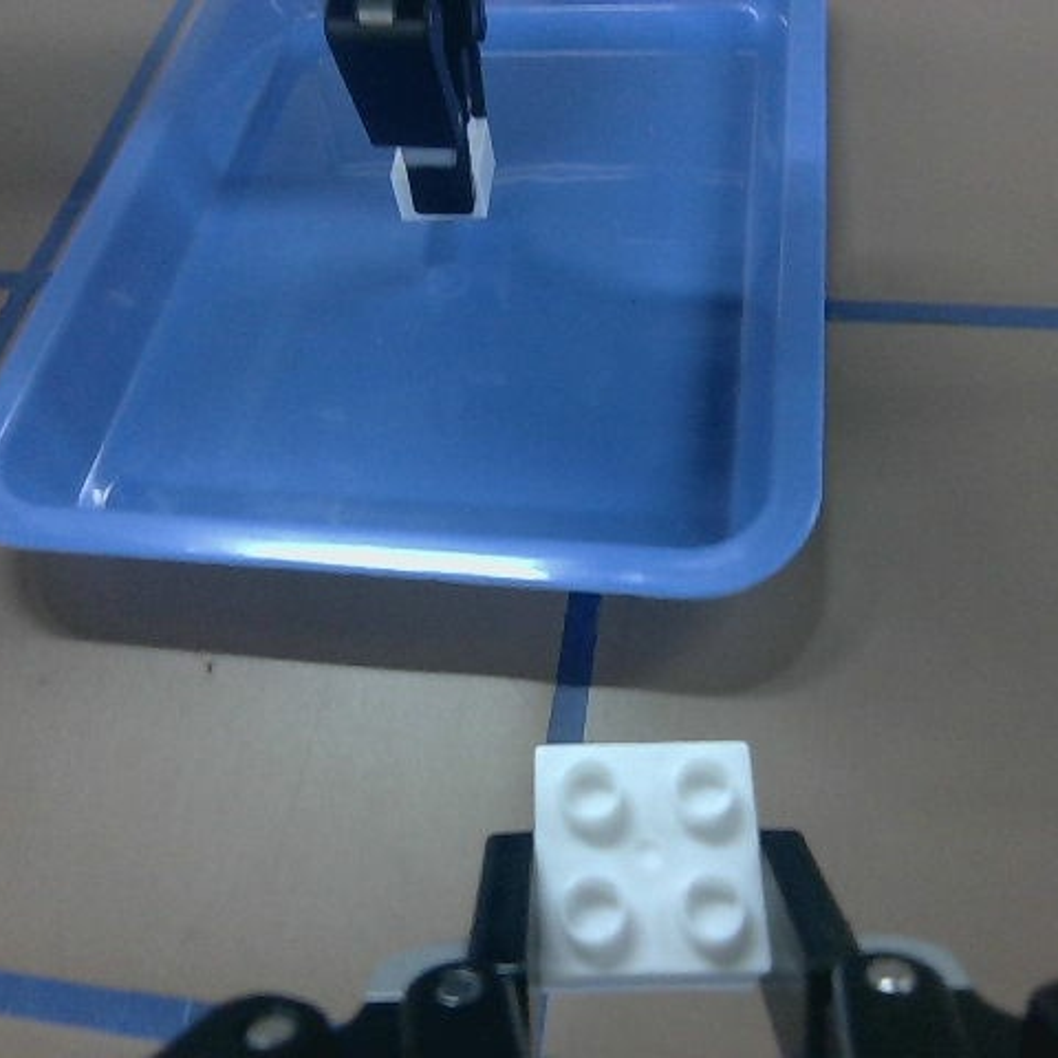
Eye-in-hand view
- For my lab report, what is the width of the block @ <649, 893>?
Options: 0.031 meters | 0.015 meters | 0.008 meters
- 0.031 meters
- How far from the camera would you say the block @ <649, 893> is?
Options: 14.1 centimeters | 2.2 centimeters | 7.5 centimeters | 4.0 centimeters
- 14.1 centimeters
